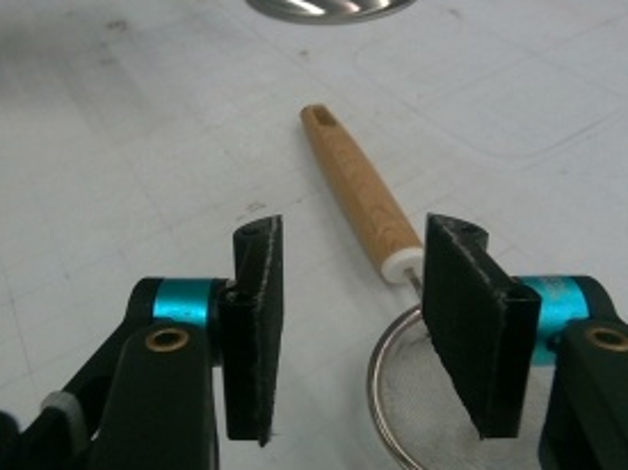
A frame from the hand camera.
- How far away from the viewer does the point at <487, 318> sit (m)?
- 0.074 meters
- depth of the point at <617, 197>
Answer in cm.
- 22.5 centimeters
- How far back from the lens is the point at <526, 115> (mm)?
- 271 millimeters
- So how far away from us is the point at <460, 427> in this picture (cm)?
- 15.9 centimeters
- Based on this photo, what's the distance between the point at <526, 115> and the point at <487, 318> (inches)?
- 9.0 inches
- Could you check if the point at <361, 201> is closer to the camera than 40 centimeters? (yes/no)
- yes
